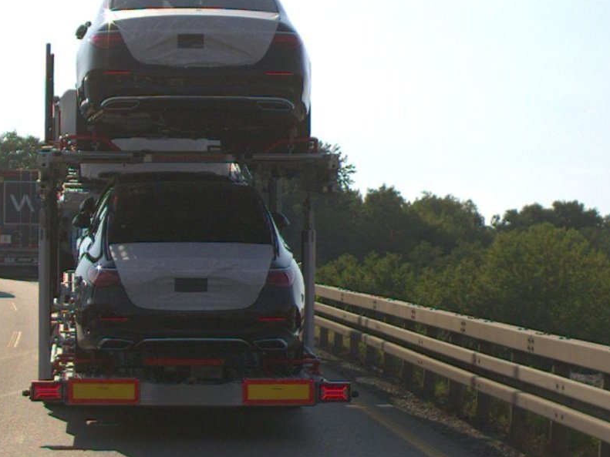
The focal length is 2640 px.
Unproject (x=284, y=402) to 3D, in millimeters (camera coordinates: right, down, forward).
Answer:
(-152, 1344, 20464)

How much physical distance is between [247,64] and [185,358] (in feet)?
9.77

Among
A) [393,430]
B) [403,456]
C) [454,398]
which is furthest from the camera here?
[454,398]

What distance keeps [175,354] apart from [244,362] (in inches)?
33.2

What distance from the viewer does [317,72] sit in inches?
798

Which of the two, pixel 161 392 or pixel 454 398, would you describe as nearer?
pixel 161 392

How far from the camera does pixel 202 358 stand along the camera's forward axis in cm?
2201

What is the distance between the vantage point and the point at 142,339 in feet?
66.3

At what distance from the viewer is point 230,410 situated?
66.9ft

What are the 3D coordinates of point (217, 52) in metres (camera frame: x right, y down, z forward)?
(-0.67, -1.33, 20.20)

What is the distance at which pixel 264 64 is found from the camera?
20.2 m

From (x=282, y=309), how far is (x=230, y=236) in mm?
723

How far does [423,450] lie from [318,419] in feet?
2.80

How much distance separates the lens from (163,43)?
66.3 ft

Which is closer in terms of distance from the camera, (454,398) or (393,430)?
(393,430)

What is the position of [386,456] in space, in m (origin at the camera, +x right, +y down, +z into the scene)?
(0.62, 1.72, 20.09)

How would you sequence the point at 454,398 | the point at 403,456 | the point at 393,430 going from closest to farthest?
the point at 403,456 → the point at 393,430 → the point at 454,398

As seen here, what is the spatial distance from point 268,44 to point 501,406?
476cm

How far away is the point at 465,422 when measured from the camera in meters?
23.5

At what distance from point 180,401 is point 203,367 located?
1.70 m

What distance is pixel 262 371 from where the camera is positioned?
22.1 meters

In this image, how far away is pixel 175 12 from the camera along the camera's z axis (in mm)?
20328
